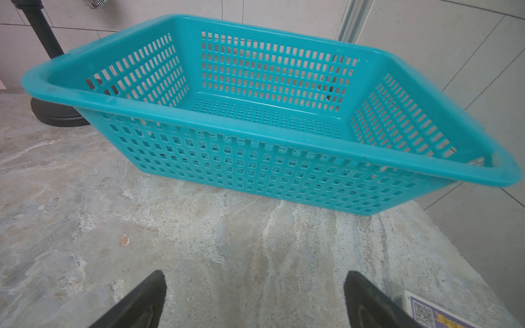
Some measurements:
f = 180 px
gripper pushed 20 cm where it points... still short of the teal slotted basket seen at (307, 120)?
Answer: yes
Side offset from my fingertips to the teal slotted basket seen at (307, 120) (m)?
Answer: right: 0.091 m
